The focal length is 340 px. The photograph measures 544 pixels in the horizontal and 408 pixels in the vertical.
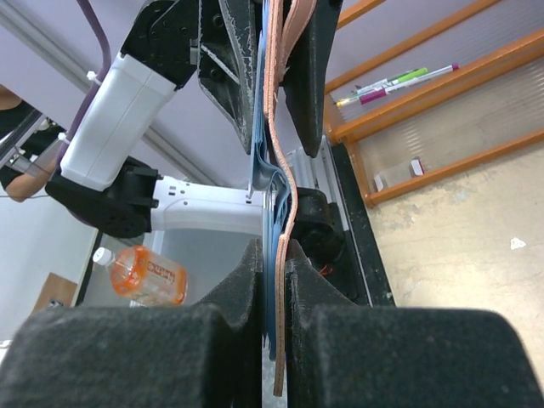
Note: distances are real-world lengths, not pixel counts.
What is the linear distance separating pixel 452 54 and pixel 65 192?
575 millimetres

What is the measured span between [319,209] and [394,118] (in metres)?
0.292

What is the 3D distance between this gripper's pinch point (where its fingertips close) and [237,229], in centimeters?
34.2

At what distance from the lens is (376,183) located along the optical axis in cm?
60.3

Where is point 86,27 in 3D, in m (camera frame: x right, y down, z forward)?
(-0.318, -0.300, 0.547)

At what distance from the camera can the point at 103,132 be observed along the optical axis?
1.108ft

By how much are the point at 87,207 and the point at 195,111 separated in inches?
14.04

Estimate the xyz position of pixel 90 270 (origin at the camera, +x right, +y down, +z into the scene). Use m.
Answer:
(-1.508, 0.501, 2.667)

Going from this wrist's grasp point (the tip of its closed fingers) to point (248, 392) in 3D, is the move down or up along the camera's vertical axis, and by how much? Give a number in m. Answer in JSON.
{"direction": "down", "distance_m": 0.021}

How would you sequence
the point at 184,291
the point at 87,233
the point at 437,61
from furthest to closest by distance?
the point at 87,233 → the point at 184,291 → the point at 437,61

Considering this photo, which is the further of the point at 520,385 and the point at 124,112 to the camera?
the point at 124,112

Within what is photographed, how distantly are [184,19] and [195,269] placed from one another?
1.992 ft

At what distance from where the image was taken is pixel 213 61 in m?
0.198

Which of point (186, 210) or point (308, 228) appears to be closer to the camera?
point (186, 210)

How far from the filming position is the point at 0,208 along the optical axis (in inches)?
90.37

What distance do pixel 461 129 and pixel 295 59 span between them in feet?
1.666

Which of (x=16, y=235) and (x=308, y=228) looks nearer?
(x=308, y=228)

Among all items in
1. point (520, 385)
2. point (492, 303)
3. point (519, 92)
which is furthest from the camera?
point (519, 92)

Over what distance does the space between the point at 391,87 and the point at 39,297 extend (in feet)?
8.884

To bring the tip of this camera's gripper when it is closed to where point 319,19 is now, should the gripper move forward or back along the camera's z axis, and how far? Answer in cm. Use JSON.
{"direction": "forward", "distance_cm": 2.0}

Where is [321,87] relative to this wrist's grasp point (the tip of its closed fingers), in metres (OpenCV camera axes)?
(0.024, -0.078, 0.022)

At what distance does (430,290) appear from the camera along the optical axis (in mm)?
477

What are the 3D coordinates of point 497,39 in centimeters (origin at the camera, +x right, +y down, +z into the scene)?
(33.3, -25.6, 49.8)

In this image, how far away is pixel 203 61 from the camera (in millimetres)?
199

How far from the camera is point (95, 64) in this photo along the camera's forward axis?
594mm

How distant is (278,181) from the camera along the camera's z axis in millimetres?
117

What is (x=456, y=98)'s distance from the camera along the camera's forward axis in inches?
24.34
